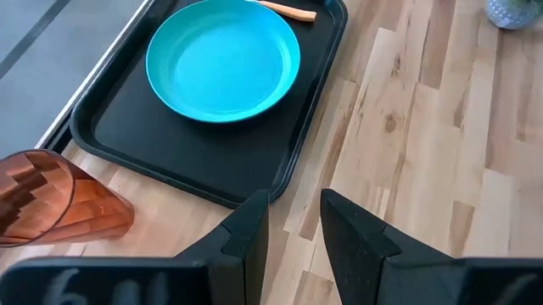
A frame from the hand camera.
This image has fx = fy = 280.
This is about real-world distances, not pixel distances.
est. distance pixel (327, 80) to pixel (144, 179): 345 millimeters.
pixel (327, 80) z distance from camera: 488 millimeters.
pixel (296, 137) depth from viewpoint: 438 millimeters.
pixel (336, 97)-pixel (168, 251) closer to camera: Pixel (168, 251).
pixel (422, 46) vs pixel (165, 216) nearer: Pixel (165, 216).
